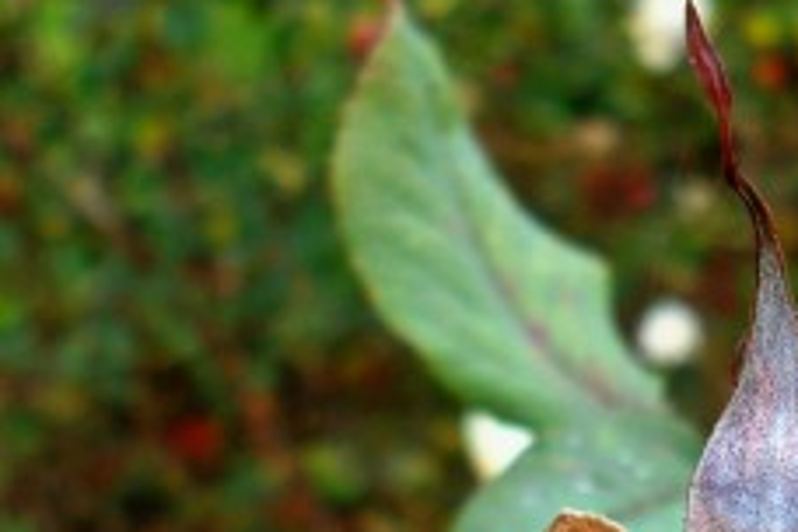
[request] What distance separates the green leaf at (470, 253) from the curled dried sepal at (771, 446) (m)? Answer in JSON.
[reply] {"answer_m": 0.052}
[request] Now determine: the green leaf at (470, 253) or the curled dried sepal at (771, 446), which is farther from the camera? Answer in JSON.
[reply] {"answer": "green leaf"}
